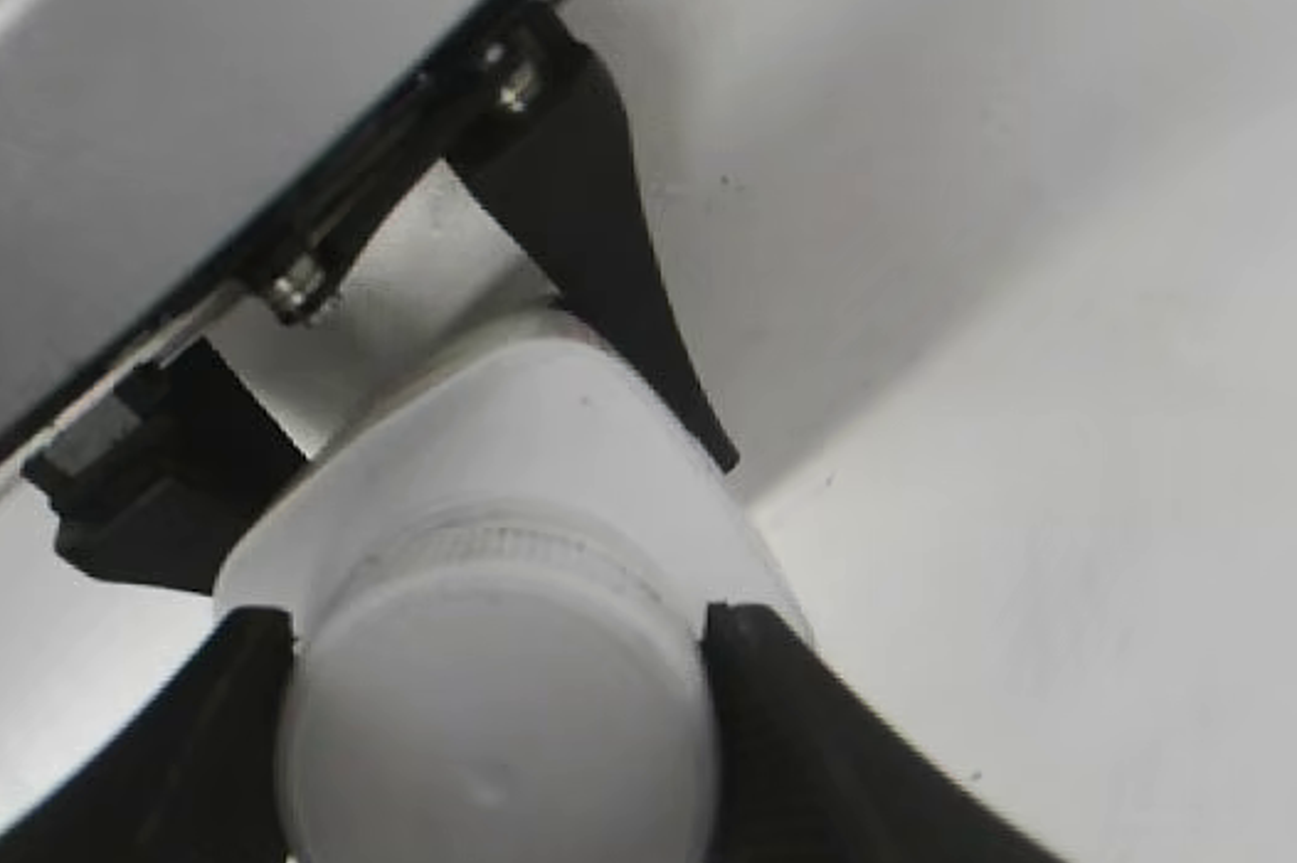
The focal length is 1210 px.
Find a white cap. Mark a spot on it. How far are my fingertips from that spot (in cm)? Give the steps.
Where the fingertips would meet: at (502, 698), depth: about 12.1 cm
White cap: at (499, 736), depth: about 9.4 cm
Ahead = object depth - fingertip depth = 9.4 - 12.1 = -2.7 cm
Right of the fingertips: about 0.0 cm
Down from the fingertips: about -0.3 cm
Distance = sqrt(ahead^2 + right^2 + down^2) = sqrt((-2.7)^2 + 0.0^2 + (-0.3)^2) = 2.7 cm
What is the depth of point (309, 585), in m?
0.12
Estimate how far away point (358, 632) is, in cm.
9.2
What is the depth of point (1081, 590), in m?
0.22
